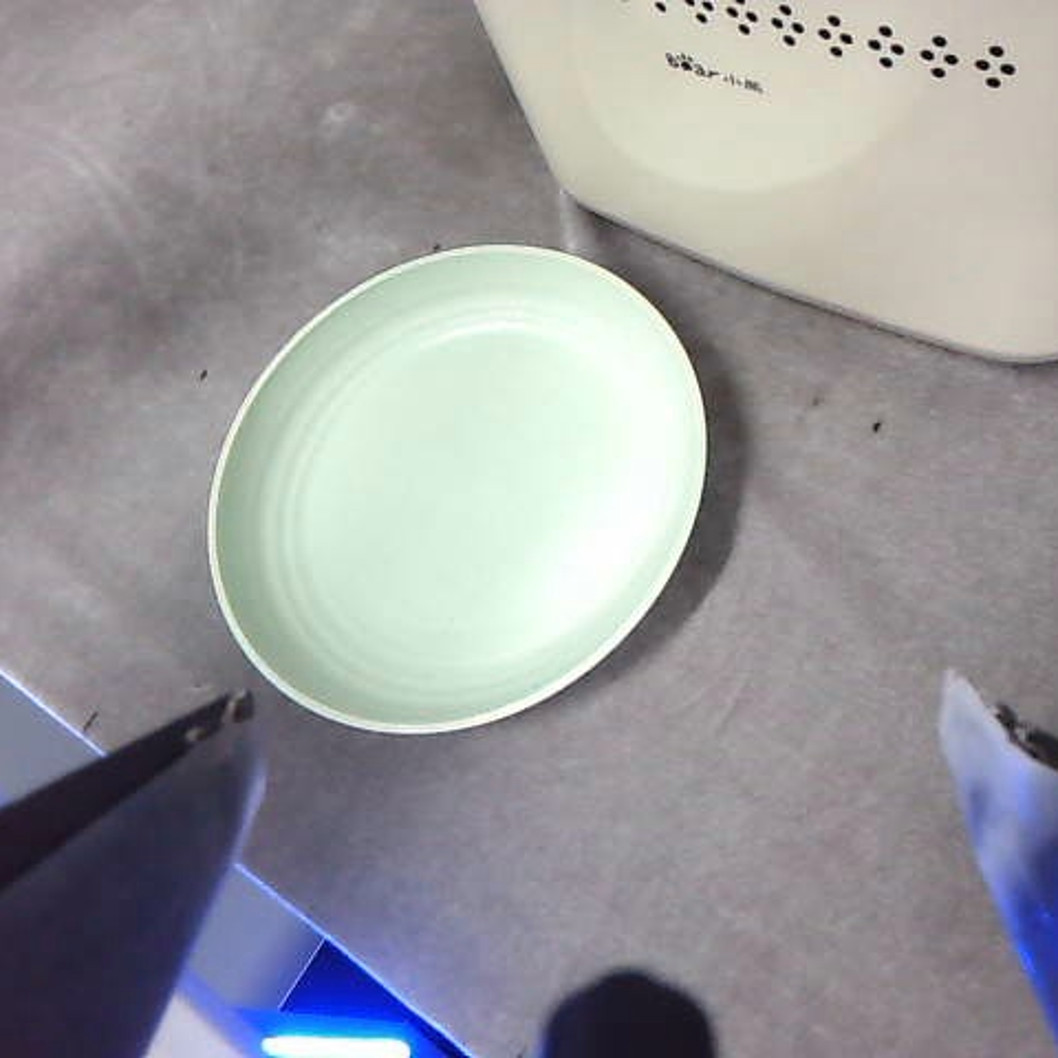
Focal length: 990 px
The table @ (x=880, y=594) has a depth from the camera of 34.2cm.
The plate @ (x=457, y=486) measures 19.7cm across.
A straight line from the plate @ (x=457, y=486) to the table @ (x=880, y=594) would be 16.5cm long.
